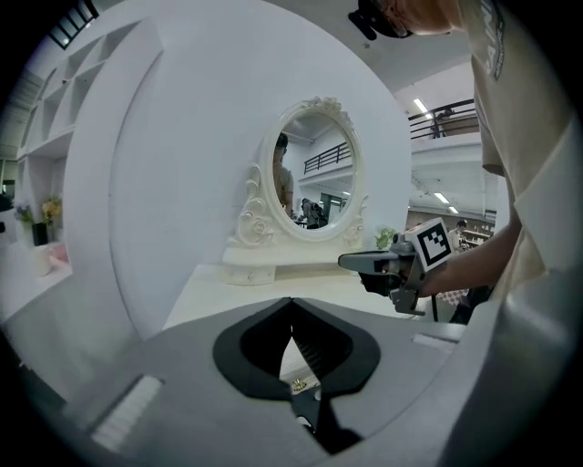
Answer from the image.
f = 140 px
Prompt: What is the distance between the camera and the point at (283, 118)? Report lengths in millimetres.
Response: Estimated at 486 millimetres.

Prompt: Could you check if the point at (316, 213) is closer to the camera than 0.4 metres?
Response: no

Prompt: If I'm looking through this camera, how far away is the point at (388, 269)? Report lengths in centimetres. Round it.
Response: Roughly 19 centimetres.

